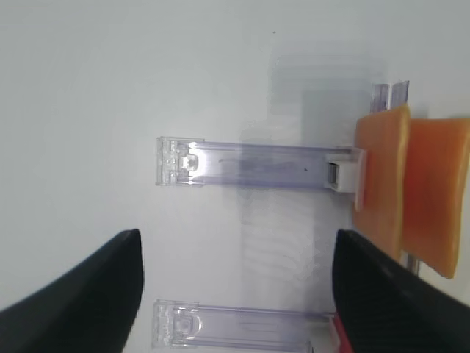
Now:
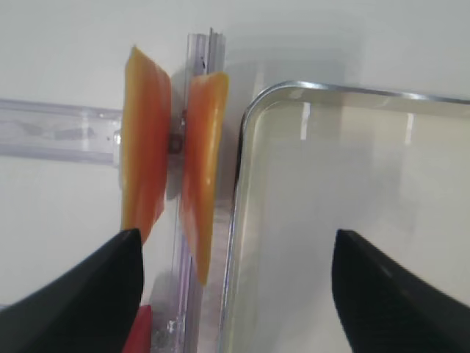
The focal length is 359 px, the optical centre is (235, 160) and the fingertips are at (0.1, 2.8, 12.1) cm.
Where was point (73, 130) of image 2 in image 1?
[279, 164]
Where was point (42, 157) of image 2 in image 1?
[254, 187]
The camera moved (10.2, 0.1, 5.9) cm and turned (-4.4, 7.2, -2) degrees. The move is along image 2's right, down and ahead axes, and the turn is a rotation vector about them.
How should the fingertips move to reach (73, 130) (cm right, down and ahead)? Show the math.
In image 1: (279, 164)
Lens distortion: small
Corrected for the turn = (279, 164) rotated by (4.4, -7.2, 2) degrees = (234, 137)
Disparity in x = 234 − 73 = 161 px
Pixels from centre = 234 − 235 = -1 px
Depth = (focal length × move right − pixels from centre × move ahead) ÷ disparity = (359 × 10.2 − (-1) × 5.9) ÷ 161 = (3661.8 − (-5.9)) ÷ 161 = 3667.7 ÷ 161 = 22.8 cm
Right of the camera = (x − centre x) × depth ÷ focal length = (73 − 235) × 22.8 ÷ 359 = -10.3 cm
Down from the camera = (y − centre y) × depth ÷ focal length = (130 − 160) × 22.8 ÷ 359 = -1.9 cm
Offset = (right, down, depth) − fingertips = (-10.3, -1.9, 22.8) − (0.1, 2.8, 12.1) = (-10.4, -4.7, 10.7) cm
Between the fingers? no
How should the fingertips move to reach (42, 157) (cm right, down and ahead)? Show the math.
In image 1: (254, 187)
Lens distortion: small
Corrected for the turn = (254, 187) rotated by (4.4, -7.2, 2) degrees = (208, 159)
Disparity in x = 208 − 42 = 166 px
Pixels from centre = 208 − 235 = -27 px
Depth = (focal length × move right − pixels from centre × move ahead) ÷ disparity = (359 × 10.2 − (-27) × 5.9) ÷ 166 = (3661.8 − (-159.3)) ÷ 166 = 3821.1 ÷ 166 = 23.0 cm
Right of the camera = (x − centre x) × depth ÷ focal length = (42 − 235) × 23.0 ÷ 359 = -12.4 cm
Down from the camera = (y − centre y) × depth ÷ focal length = (157 − 160) × 23.0 ÷ 359 = -0.2 cm
Offset = (right, down, depth) − fingertips = (-12.4, -0.2, 23.0) − (0.1, 2.8, 12.1) = (-12.5, -3.0, 10.9) cm
Between the fingers? no
